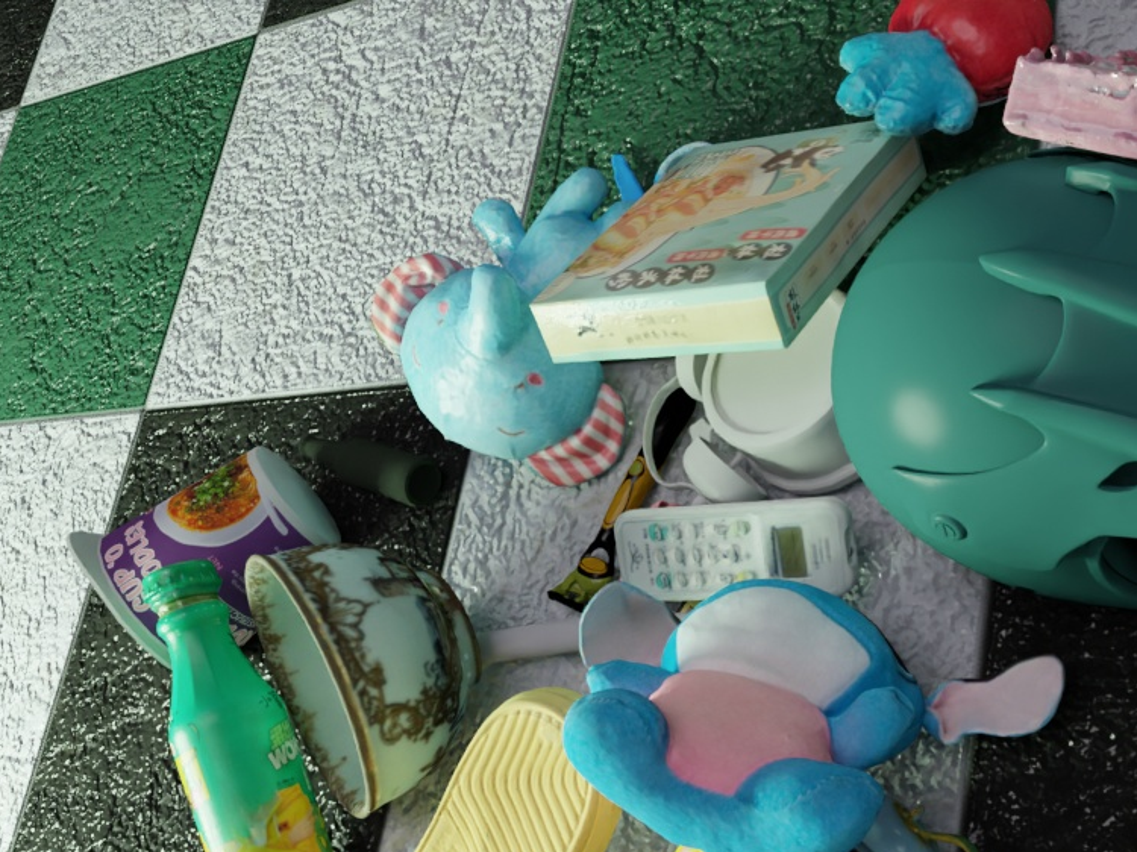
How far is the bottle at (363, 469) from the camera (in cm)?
91.5
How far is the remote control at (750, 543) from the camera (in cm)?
71.8
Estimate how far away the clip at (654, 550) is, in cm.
77.5
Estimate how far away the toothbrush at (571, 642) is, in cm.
75.8
